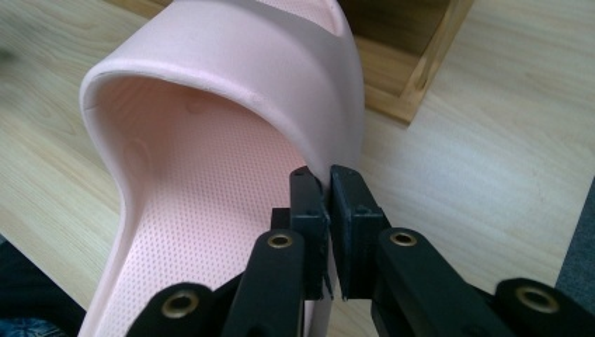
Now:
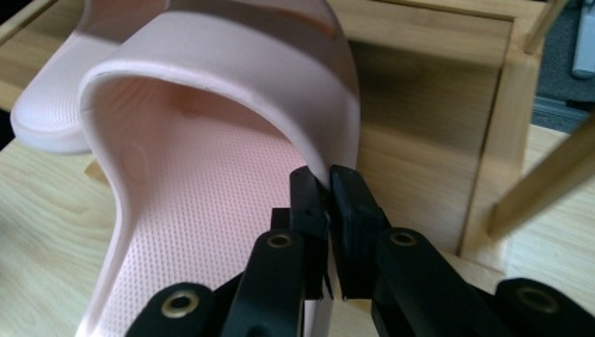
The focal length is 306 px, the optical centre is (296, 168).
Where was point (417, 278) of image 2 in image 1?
on the gripper
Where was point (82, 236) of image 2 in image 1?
[91, 48]
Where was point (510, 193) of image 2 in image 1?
out of view
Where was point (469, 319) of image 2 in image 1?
on the gripper
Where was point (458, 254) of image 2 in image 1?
out of view
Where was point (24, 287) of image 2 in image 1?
[39, 88]
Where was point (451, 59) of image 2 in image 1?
out of view
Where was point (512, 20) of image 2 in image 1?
out of view
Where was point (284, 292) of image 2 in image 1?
on the gripper
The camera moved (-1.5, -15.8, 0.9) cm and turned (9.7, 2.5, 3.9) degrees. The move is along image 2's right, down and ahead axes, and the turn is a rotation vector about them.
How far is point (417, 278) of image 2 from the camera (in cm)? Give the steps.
In image 1: it moves with the camera, so can't triangulate
Depth: about 5.8 cm
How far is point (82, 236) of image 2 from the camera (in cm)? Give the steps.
In image 1: (91, 48)
Lens distortion: small
Without the rotation = (91, 48) rotated by (-9.7, -2.5, -3.9) degrees = (75, 116)
Disparity in y = 116 - 236 = -120 px
Pixels from centre = 116 - 168 = -52 px
Depth = (focal length * move down - pixels from centre * move ahead) / disparity = (306 * (-15.8) - (-52) * 0.9) / (-120) = (-4834.8 - (-46.8)) / (-120) = -4788 / (-120) = 39.9 cm
